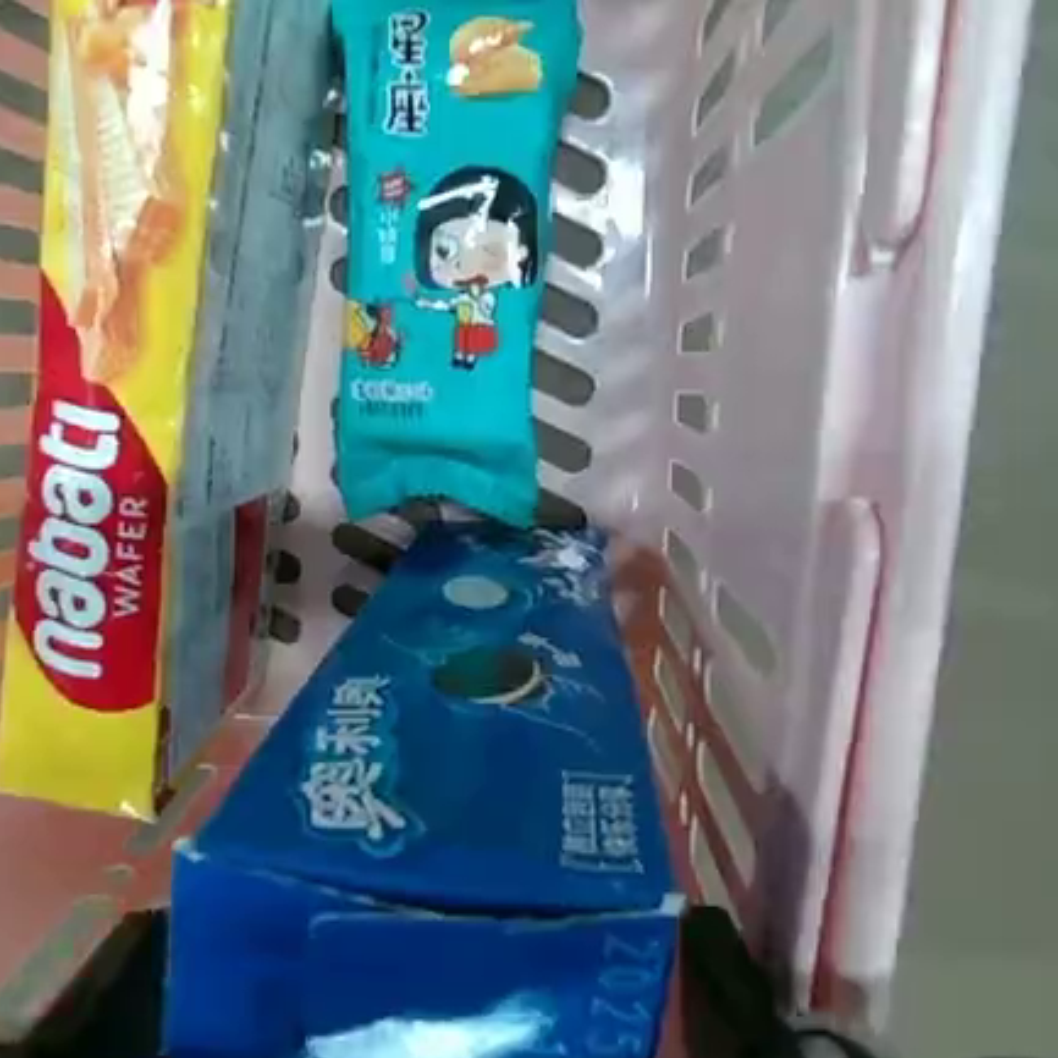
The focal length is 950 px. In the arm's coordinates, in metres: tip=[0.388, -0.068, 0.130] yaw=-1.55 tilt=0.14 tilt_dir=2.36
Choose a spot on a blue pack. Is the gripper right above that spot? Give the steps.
Blue pack: pixel (409, 1051)
Going straight down, the gripper lands at: (435, 922)
Error right in the image ~ 0.005 m (measured parallel to the ground, though from here the point appears left of the landing spot)
Error up in the image ~ 0.016 m (measured parallel to the ground, though from here the point appears below the landing spot)
Image right, in the arm's axes = (cos(yaw), sin(yaw)) = (cos(-1.55), sin(-1.55)) = (0.021, -1.000)
Image up, in the arm's axes = (-sin(yaw), cos(yaw)) = (1.000, 0.021)
Move = error right * image right + error up * image up = 0.005 * (0.021, -1.000) + 0.016 * (1.000, 0.021) = (0.016, -0.005) m
Target = tip + move = (0.388, -0.068) + (0.016, -0.005) = (0.404, -0.073) m
Length of the move = sqrt(0.016**2 + (-0.005)**2) = 0.017 m
Lined up (within 0.02 m)? 0.017 < 0.02, so yes
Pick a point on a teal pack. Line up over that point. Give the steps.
Teal pack: pixel (443, 365)
Going straight down, the gripper lands at: (435, 922)
Error right in the image ~ -0.011 m
Error up in the image ~ 0.091 m
Image right, in the arm's axes = (cos(yaw), sin(yaw)) = (cos(-1.55), sin(-1.55)) = (0.021, -1.000)
Image up, in the arm's axes = (-sin(yaw), cos(yaw)) = (1.000, 0.021)
Move = error right * image right + error up * image up = -0.011 * (0.021, -1.000) + 0.091 * (1.000, 0.021) = (0.091, 0.013) m
Target = tip + move = (0.388, -0.068) + (0.091, 0.013) = (0.479, -0.055) m
Length of the move = sqrt(0.091**2 + 0.013**2) = 0.092 m
Lined up already (within 0.02 m)? 0.092 >= 0.02, so no
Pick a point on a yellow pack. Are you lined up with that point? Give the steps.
Yellow pack: pixel (96, 526)
Going straight down, the gripper lands at: (435, 922)
Error right in the image ~ -0.070 m
Error up in the image ~ 0.061 m
Image right, in the arm's axes = (cos(yaw), sin(yaw)) = (cos(-1.55), sin(-1.55)) = (0.021, -1.000)
Image up, in the arm's axes = (-sin(yaw), cos(yaw)) = (1.000, 0.021)
Move = error right * image right + error up * image up = -0.070 * (0.021, -1.000) + 0.061 * (1.000, 0.021) = (0.060, 0.071) m
Target = tip + move = (0.388, -0.068) + (0.060, 0.071) = (0.448, 0.003) m
Length of the move = sqrt(0.060**2 + 0.071**2) = 0.093 m
Lined up (within 0.02 m)? 0.093 >= 0.02, so no
